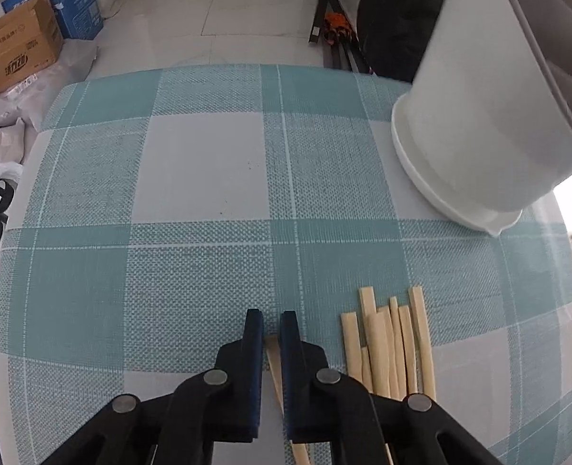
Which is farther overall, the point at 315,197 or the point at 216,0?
the point at 216,0

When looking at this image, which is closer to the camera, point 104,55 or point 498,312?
point 498,312

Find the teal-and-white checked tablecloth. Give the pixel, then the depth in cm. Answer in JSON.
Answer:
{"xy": [198, 210], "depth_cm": 14.1}

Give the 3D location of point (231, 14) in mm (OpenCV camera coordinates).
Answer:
(-202, -879, 920)

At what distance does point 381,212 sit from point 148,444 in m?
0.151

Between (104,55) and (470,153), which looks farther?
(104,55)

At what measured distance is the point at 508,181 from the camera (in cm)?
11.2

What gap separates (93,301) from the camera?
11.4cm

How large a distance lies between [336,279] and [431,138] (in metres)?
0.090

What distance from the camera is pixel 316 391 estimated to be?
7.3 cm

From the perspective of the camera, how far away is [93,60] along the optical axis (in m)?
0.724

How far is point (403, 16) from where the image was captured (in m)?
0.303

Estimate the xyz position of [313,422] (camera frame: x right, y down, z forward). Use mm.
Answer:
(8, 48, 63)

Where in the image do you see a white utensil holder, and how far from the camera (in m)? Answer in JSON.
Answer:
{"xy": [484, 124], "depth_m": 0.101}

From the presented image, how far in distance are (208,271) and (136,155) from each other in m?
0.081

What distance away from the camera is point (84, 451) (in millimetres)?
41

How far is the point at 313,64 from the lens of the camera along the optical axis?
82.5 centimetres

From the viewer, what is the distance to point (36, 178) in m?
0.131

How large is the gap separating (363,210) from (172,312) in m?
0.110
